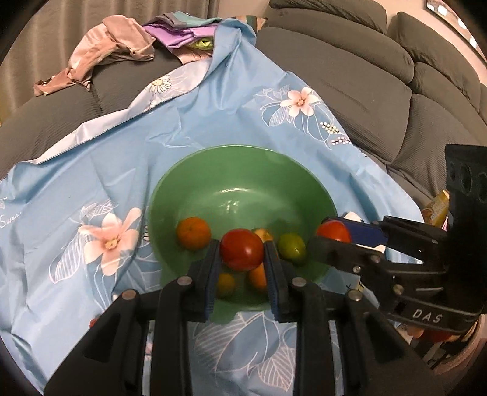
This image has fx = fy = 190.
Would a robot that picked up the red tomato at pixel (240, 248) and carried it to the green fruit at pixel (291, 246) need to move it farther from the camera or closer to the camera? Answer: farther
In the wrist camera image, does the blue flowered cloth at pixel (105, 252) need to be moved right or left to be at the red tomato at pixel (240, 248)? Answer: right
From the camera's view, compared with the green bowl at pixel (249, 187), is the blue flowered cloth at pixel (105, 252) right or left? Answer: left
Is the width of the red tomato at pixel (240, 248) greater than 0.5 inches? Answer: yes
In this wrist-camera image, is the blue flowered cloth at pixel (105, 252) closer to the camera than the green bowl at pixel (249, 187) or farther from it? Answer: closer
